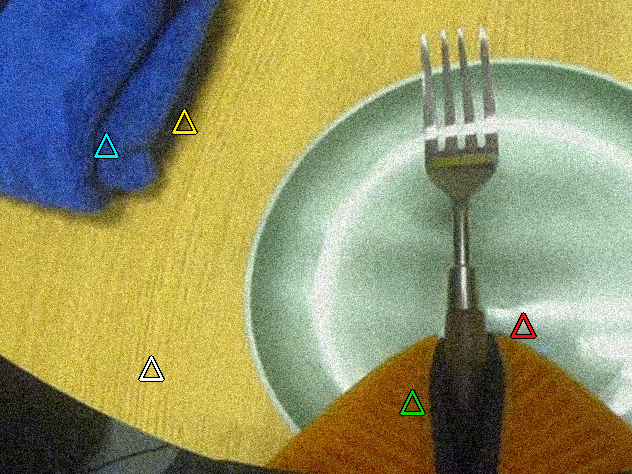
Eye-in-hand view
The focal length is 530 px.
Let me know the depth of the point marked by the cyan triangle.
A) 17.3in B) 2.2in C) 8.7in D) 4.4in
C) 8.7in
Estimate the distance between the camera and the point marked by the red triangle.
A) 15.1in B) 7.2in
B) 7.2in
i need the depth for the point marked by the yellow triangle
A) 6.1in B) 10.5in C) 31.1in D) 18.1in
B) 10.5in
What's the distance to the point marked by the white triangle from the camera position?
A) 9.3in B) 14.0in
A) 9.3in
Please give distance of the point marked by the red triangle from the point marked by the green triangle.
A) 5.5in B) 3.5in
B) 3.5in
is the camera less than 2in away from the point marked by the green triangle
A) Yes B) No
B) No
